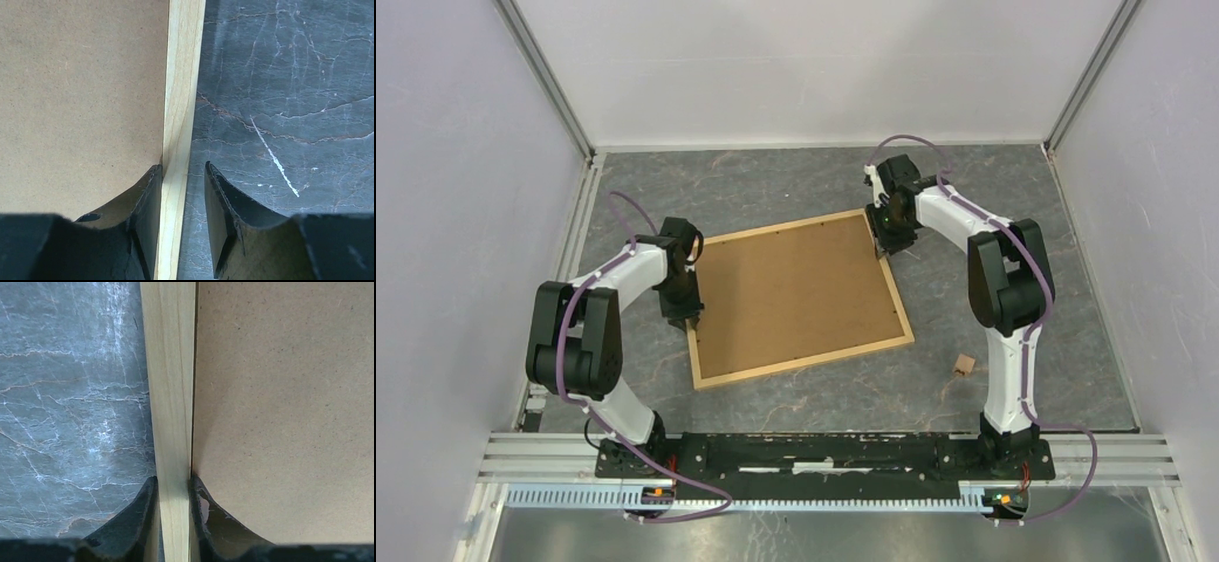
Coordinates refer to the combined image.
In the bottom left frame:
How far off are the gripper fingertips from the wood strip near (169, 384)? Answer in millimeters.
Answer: approx. 56 millimetres
